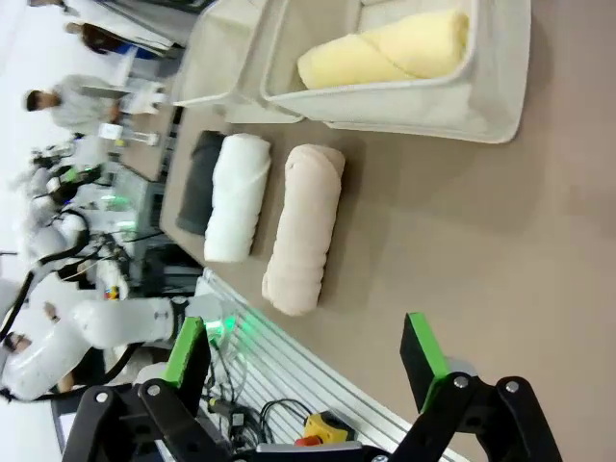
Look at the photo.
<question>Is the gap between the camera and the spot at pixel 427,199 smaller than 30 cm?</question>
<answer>nope</answer>
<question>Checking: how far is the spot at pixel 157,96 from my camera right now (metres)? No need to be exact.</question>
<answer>1.96 m</answer>
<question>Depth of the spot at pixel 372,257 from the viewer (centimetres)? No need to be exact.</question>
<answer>41 cm</answer>
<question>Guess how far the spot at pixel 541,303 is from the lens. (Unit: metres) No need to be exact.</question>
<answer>0.26 m</answer>
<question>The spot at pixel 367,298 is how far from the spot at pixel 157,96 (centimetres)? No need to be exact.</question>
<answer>211 cm</answer>
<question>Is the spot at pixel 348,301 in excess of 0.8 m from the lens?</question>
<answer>nope</answer>
